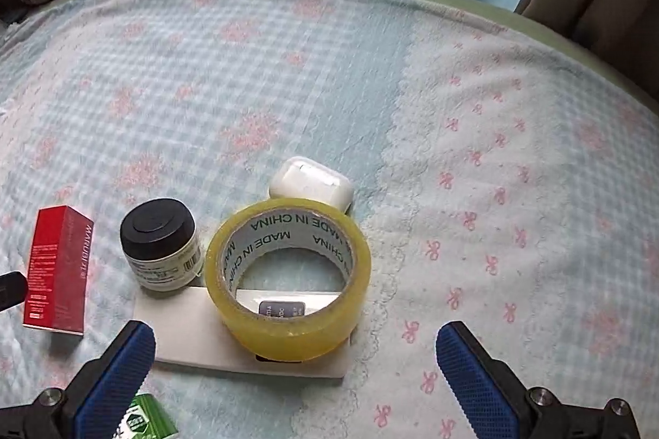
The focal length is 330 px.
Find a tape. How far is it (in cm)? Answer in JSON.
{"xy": [280, 223], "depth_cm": 22.0}
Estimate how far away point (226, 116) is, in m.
0.289
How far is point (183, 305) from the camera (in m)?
0.218
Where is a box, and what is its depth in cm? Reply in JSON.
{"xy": [63, 233], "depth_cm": 22.5}
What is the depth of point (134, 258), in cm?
20.0
